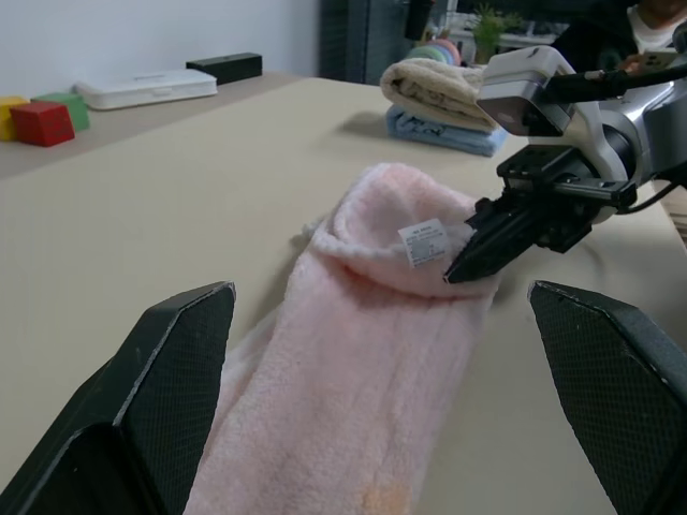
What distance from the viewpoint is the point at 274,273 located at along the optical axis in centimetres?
28.4

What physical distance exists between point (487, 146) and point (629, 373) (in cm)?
50.4

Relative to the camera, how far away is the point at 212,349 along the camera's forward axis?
8.8 cm

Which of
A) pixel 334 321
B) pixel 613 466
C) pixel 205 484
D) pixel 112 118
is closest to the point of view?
pixel 613 466

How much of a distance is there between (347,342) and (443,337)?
0.057 metres

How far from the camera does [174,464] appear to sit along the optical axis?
0.068 m

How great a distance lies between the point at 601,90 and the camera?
0.712 ft

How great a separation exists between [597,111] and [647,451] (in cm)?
23.5

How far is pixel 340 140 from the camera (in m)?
0.551

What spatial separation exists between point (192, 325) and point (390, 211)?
22.1cm

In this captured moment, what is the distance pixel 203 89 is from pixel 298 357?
25.04 inches

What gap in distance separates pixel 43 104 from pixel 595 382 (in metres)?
0.601

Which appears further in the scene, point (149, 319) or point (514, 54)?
point (514, 54)

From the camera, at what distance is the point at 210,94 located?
2.360ft

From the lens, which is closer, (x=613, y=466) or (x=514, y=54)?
(x=613, y=466)

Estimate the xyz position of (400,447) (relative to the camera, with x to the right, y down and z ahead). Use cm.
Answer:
(2.5, 8.1, 18.0)

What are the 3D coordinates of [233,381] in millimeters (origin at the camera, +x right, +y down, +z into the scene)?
(-53, 59, 202)

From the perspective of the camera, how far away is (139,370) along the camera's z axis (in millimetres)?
62

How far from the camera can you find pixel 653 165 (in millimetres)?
268

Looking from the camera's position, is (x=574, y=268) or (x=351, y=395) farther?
(x=574, y=268)

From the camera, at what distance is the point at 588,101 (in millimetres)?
230

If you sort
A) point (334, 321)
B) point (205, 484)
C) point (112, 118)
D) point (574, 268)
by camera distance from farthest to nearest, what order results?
point (112, 118) > point (574, 268) > point (334, 321) > point (205, 484)

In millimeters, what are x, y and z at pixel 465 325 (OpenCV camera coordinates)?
(71, 39, 248)
